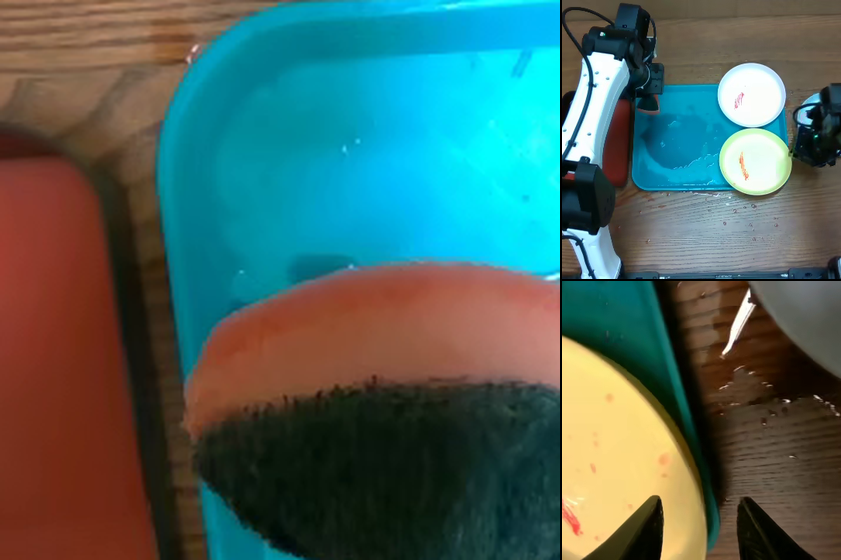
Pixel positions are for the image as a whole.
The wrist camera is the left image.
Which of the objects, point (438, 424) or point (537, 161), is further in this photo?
point (537, 161)

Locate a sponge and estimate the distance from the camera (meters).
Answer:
[441,424], 0.065 meters

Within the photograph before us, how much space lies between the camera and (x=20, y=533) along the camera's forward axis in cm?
26.5

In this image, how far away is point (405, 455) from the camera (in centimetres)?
6.6

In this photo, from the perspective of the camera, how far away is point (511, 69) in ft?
0.740

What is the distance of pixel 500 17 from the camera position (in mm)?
215

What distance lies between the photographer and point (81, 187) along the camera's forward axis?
24.5 cm

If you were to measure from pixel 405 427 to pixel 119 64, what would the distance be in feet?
0.662

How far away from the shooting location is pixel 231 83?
0.231 m

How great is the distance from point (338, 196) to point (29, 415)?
12.0cm

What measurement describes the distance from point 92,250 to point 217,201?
0.041 m

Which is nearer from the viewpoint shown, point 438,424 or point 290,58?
point 438,424

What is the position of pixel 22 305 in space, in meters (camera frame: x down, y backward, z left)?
(0.008, -0.254, 0.077)

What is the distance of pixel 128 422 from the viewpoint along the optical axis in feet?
0.834

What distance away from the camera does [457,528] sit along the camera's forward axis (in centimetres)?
6.7

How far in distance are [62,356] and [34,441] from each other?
30 millimetres

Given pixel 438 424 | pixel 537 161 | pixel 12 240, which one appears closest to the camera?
pixel 438 424

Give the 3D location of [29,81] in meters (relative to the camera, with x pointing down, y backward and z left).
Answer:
(-0.059, -0.248, 0.072)
